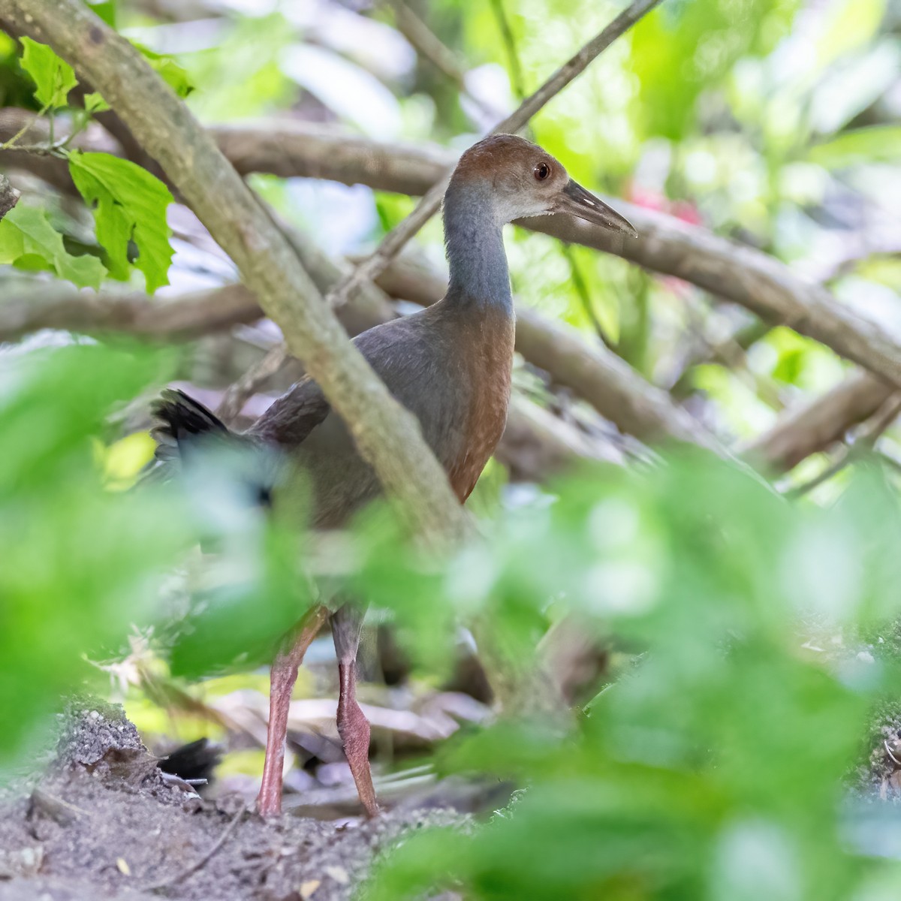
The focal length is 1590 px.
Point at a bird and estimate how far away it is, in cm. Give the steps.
Pixel: (423, 378)
Endpoints: (260, 810), (531, 145)
Apparent span = √((531 − 260)² + (810 − 145)²) = 718 px
Actual span ≈ 36.0 cm
Distance = focal length × actual span ÷ apparent span = 1590 × 36.0 ÷ 718 = 79.7 cm
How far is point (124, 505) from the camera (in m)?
0.433
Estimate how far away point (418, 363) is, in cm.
78.6
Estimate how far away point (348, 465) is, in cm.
75.9
